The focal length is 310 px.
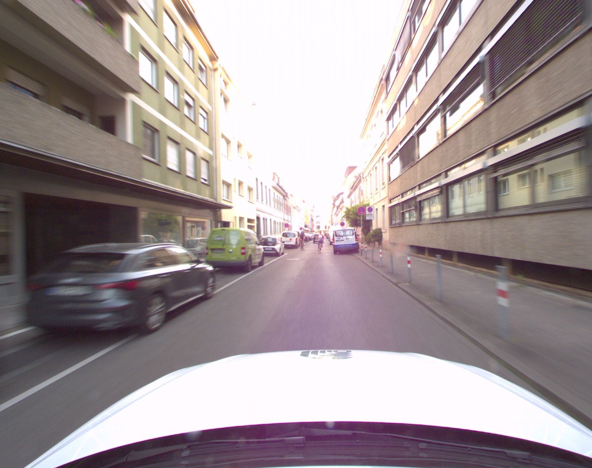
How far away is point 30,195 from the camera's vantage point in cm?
854

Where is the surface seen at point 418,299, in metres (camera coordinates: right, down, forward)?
(2.68, 1.41, 6.59)

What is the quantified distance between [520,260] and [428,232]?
615 centimetres

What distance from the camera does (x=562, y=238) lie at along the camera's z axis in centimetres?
574

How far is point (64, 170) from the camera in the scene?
26.0ft

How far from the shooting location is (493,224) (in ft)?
27.0

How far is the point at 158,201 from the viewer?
13.2 metres

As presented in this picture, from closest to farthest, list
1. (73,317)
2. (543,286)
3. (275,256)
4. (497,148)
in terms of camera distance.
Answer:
(73,317) < (543,286) < (497,148) < (275,256)

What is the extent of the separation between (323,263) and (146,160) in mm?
8849

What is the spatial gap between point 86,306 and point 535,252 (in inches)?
335

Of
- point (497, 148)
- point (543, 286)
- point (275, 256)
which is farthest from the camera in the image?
point (275, 256)

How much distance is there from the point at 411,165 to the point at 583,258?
11.5m

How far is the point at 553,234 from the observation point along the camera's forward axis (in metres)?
5.97

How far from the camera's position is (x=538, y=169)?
6.56m

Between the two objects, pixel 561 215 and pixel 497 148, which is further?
pixel 497 148

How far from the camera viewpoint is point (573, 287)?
5942 millimetres

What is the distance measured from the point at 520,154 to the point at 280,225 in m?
41.9

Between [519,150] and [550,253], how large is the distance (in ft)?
7.97

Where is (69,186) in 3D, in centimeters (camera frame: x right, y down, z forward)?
(-601, -126, 892)

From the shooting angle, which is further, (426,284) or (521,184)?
(521,184)

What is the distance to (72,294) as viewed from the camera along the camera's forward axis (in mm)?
4727

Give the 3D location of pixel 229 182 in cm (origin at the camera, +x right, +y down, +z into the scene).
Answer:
(-447, -351, 2197)

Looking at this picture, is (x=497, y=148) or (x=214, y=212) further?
(x=214, y=212)
